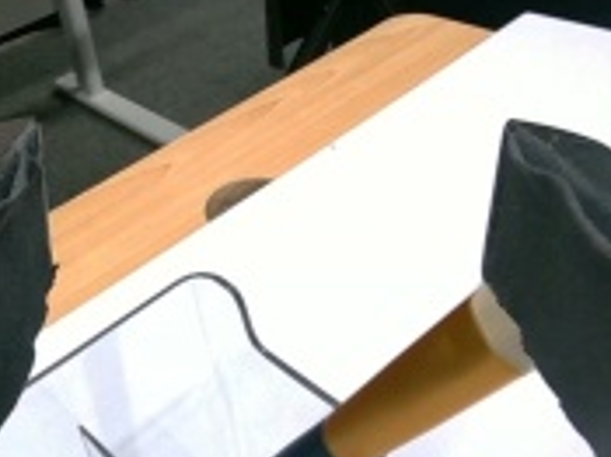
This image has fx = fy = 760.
Q1. How far back from the lens is the point at (64,214)?
(A) 87.5 centimetres
(B) 41.4 centimetres
(C) 185.0 centimetres
(D) 19.6 centimetres
A1. B

Q2. Range to the point at (459,294)?
(A) 32.0 centimetres
(B) 15.4 centimetres
(C) 7.4 centimetres
A2. A

Q3. Based on this photo, what's the distance between the point at (459,294) and the point at (319,371)?
(A) 7.0 centimetres
(B) 4.9 centimetres
(C) 2.4 centimetres
(D) 3.4 centimetres
A3. A

Q4. Please report how much more distance separates the camera from the point at (295,22) than from the point at (319,371).
(A) 263.2 centimetres
(B) 123.7 centimetres
(C) 559.9 centimetres
A4. B

Q5. Relative to the camera, is the point at (347,19) nearer than the point at (448,169)?
(A) No
(B) Yes
A5. A

Q6. So how far is the point at (295,22) from the point at (347,19)?
(A) 25.4 centimetres
(B) 13.9 centimetres
A6. B

Q7. Is the point at (378,200) more distant from the camera than 23 centimetres?
(A) Yes
(B) No
A7. A

